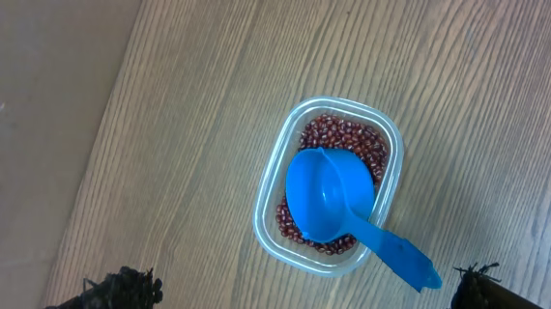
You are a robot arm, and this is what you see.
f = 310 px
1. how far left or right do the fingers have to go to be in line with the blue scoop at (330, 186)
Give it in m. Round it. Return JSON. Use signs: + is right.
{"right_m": 0.02}
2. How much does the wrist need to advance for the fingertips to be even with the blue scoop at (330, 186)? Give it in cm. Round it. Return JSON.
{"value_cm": 20}
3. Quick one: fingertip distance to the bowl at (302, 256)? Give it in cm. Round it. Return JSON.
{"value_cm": 21}
